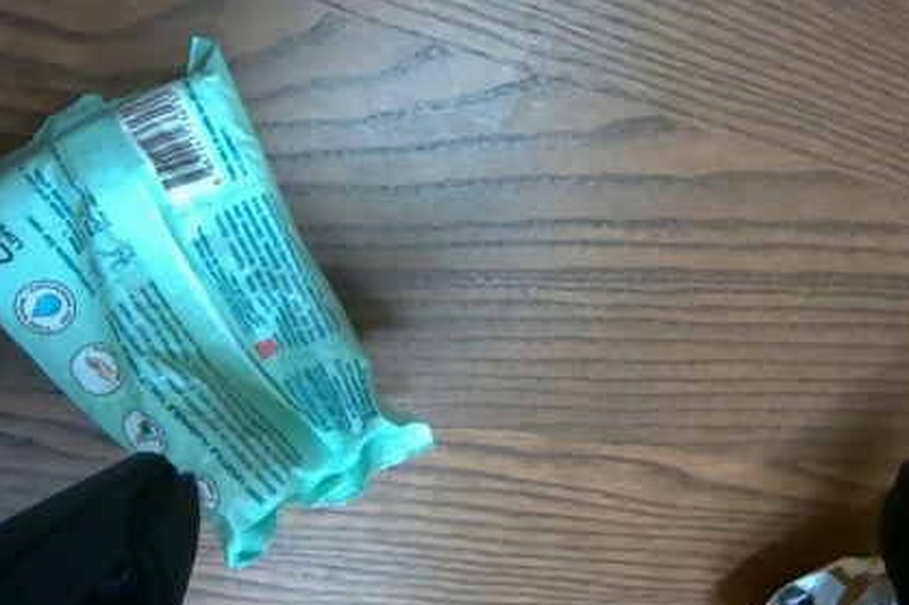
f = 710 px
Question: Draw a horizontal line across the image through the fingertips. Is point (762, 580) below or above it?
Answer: below

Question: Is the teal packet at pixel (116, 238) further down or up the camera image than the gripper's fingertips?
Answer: up

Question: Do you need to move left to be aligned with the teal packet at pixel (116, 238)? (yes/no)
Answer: yes

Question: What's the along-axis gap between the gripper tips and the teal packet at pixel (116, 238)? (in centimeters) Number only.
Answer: 7.8

